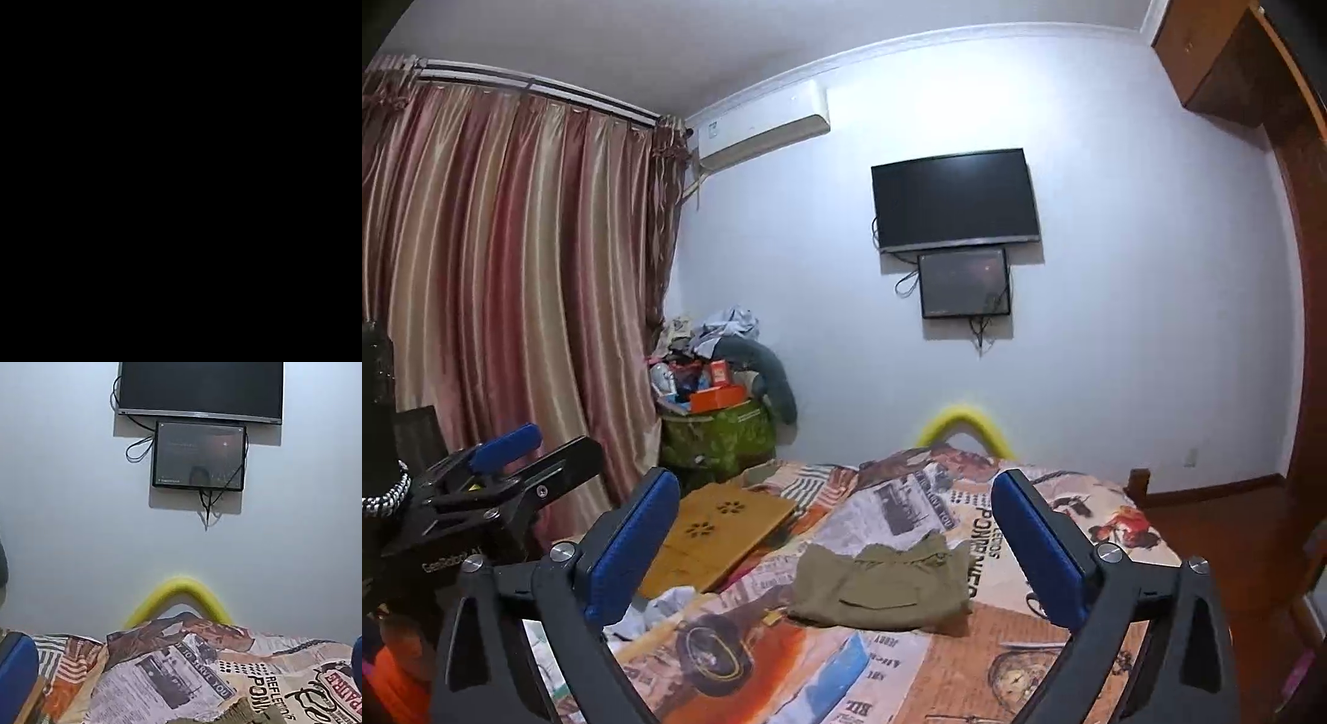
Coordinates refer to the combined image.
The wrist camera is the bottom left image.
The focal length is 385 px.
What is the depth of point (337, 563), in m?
1.80
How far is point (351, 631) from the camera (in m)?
1.85
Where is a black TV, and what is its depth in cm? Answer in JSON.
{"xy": [201, 372], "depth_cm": 159.3}
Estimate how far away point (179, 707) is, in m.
0.75
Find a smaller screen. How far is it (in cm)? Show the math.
Position in the image: (200, 457)
Edge pixels: (154, 453), (243, 458)
Size in pixels = √((243 − 154)² + (458 − 453)²) = 89 px
True size ≈ 38.6 cm
Distance = focal length × true size / size in pixels = 385 × 38.6 / 89 = 167.0 cm
